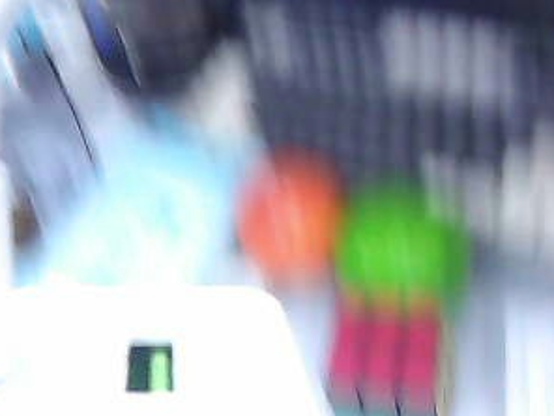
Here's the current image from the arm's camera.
From where the picture was taken, the surface at column 489, row 17 is about 447mm away.
The surface at column 141, row 186 is at a depth of 612mm.
The surface at column 547, row 83 has a depth from the camera of 574mm.
A straight line from the surface at column 79, row 128 to the surface at column 115, row 263 would be 118mm long.
